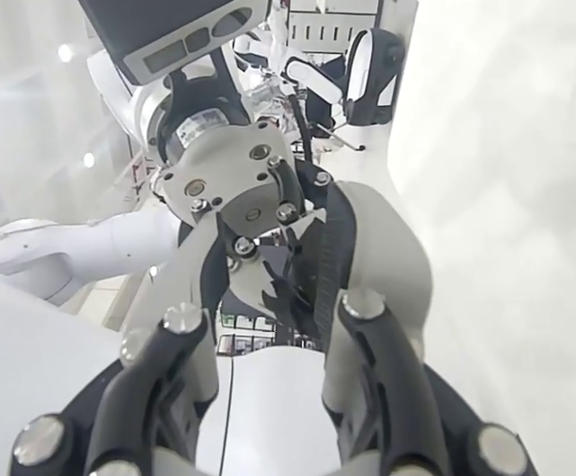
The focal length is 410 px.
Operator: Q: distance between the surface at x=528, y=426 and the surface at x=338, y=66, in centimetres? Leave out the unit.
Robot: 336.4
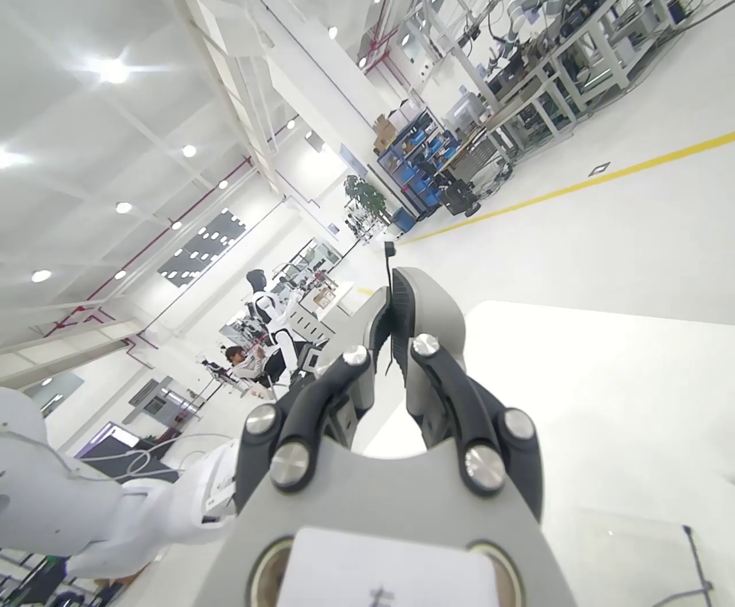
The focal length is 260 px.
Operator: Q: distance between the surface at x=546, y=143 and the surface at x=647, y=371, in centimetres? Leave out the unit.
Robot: 397.0
